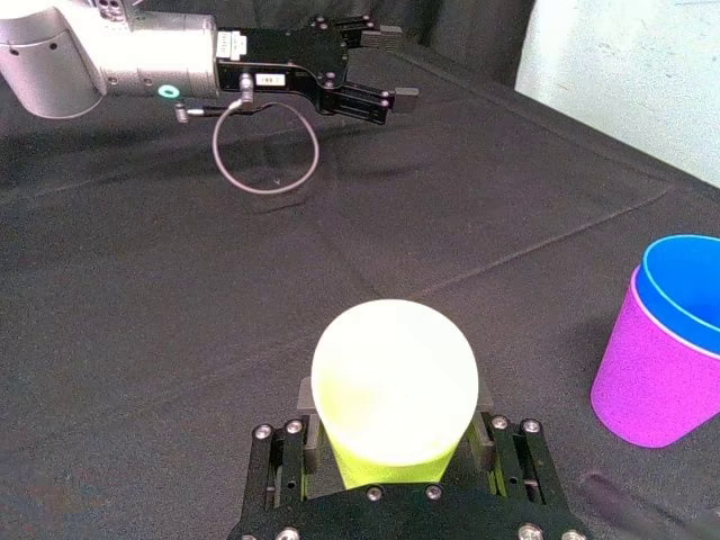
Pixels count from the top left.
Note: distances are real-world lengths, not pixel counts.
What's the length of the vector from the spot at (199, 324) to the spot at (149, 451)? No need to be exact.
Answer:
About 0.08 m.
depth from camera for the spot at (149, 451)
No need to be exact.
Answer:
Somewhere near 0.22 m.
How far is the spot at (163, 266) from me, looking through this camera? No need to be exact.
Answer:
That's 0.32 m.
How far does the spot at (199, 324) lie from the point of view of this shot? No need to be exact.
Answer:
The spot at (199, 324) sits about 0.28 m away.
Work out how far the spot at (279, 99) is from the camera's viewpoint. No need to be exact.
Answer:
Depth: 0.55 m.
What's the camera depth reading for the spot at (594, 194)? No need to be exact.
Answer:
Maybe 0.39 m.
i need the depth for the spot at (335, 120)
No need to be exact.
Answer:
0.51 m, roughly.
